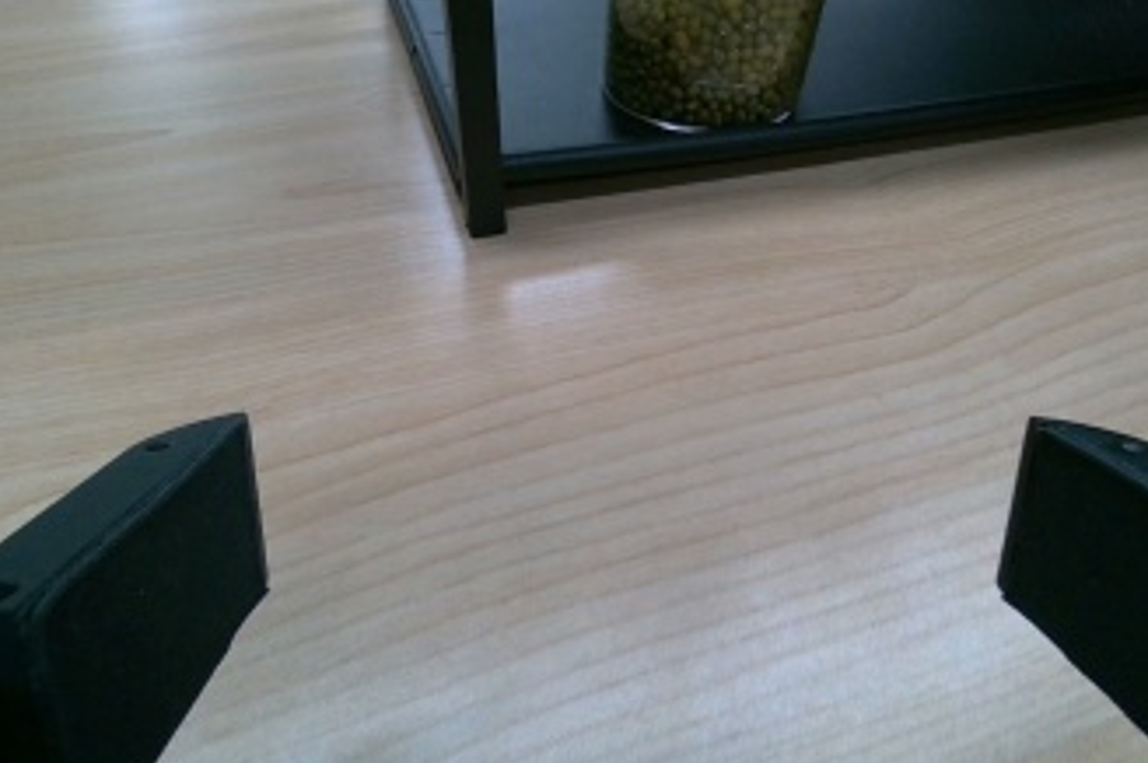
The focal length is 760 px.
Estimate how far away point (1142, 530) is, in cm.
7.3
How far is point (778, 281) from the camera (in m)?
0.19
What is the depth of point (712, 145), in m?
0.21
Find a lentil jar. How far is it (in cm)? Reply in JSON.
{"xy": [712, 29], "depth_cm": 20.7}
